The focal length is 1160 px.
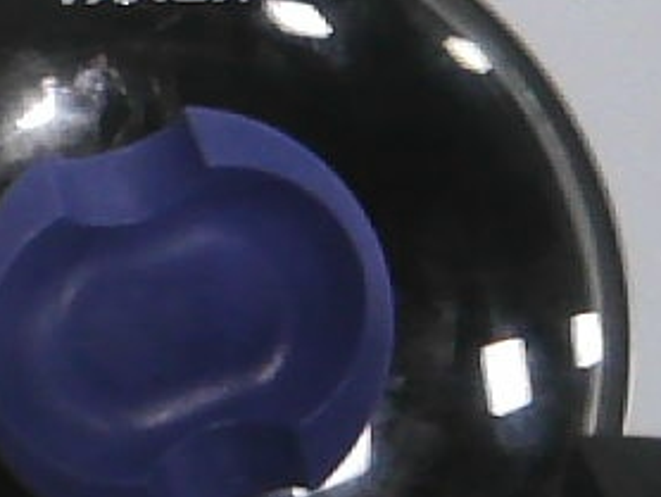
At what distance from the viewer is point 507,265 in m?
0.224

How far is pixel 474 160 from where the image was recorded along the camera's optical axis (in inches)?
8.83

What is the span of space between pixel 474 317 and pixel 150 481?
0.261ft

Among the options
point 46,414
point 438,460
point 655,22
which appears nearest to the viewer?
point 46,414

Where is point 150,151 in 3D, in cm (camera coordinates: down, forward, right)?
(-1.4, 17.0, -2.6)

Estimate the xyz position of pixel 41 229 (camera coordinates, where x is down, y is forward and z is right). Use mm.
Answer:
(-3, 163, -41)

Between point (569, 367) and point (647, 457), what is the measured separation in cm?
11.8

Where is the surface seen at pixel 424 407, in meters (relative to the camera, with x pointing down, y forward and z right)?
(0.029, 0.217, 0.017)

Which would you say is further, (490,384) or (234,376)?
(490,384)

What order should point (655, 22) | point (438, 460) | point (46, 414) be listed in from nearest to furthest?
point (46, 414)
point (438, 460)
point (655, 22)

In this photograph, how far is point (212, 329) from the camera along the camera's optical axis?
17.1 cm

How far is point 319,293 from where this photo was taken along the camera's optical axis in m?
0.172

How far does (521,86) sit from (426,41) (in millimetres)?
20

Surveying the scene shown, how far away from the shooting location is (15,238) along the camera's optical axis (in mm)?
162

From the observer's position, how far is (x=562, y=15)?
329mm

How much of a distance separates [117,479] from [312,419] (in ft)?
0.095

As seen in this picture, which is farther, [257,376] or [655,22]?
[655,22]

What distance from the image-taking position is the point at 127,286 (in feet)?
0.555

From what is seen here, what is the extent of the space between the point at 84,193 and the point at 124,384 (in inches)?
1.11

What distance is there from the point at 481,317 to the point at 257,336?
6.3 cm

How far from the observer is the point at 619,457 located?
0.352 ft

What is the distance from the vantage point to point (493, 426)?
220 millimetres

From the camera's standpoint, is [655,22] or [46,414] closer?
[46,414]
